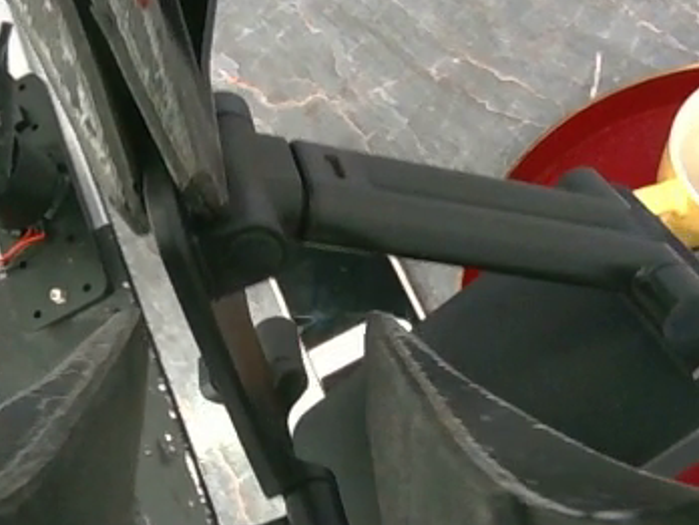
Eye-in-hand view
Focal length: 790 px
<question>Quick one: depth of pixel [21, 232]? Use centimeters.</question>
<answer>Maybe 53 centimetres.</answer>
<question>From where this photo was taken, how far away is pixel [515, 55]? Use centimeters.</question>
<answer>Around 51 centimetres.</answer>
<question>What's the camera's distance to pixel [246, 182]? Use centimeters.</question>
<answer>About 12 centimetres from the camera.</answer>
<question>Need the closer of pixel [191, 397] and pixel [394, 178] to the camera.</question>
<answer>Pixel [394, 178] sits closer.</answer>
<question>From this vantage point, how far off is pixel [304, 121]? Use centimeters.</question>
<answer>Roughly 53 centimetres from the viewpoint.</answer>
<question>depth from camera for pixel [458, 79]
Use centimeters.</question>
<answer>Its depth is about 51 centimetres.</answer>
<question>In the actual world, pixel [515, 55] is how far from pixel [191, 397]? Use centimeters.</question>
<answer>Approximately 30 centimetres.</answer>
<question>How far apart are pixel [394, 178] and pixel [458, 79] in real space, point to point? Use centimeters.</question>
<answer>Estimated: 39 centimetres.</answer>
